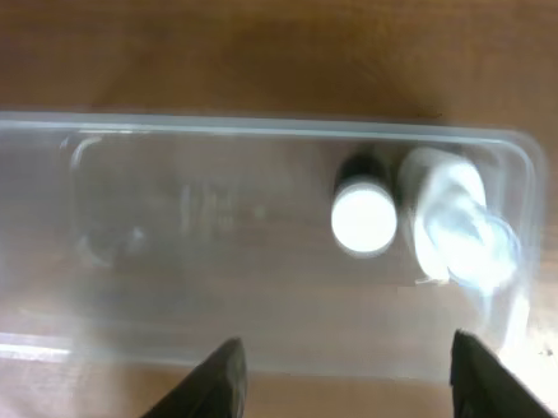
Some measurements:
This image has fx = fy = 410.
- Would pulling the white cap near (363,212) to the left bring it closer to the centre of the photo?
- yes
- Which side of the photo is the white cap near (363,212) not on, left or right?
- left
